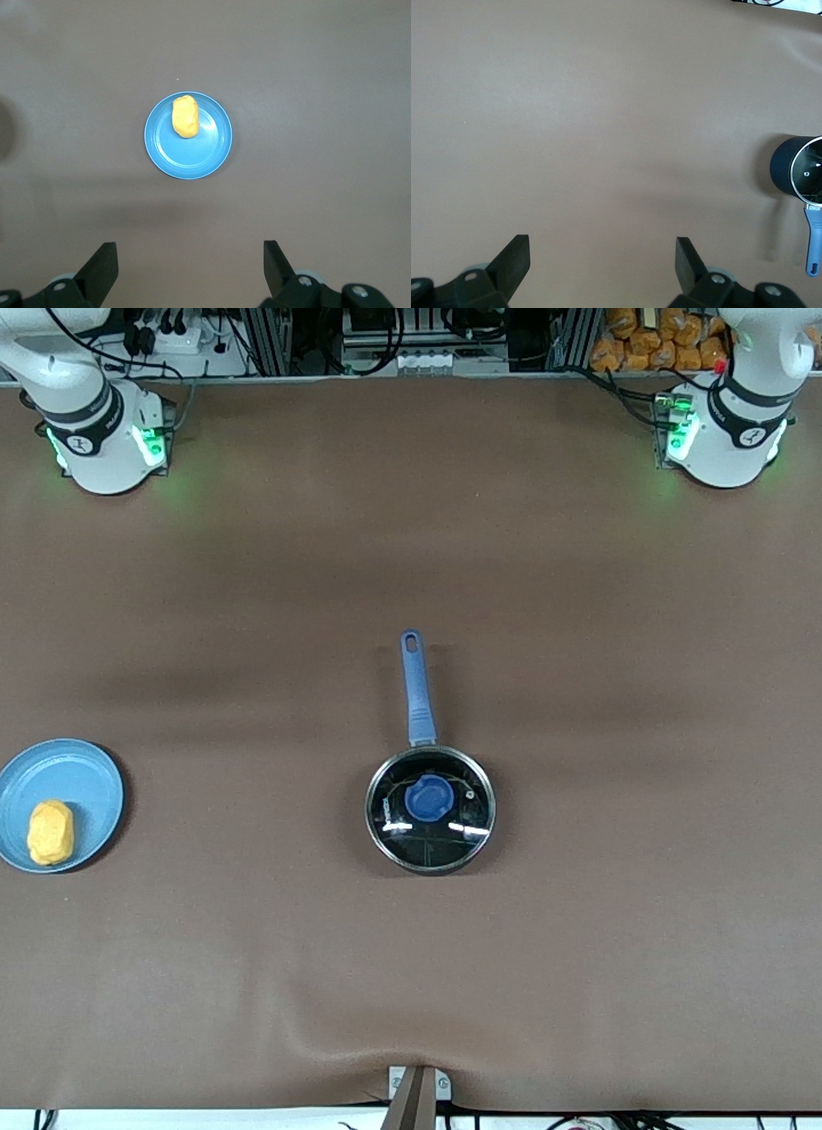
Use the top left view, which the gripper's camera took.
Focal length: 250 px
up or down, gripper frame, gripper line to the plate at [205, 151], how far
In m, please. -> 0.020 up
I need to center on the plate at [205, 151]. Shift left or right? -> right
Work out how far the plate at [205, 151] is from the camera's viewpoint. In m, please. -> 0.580
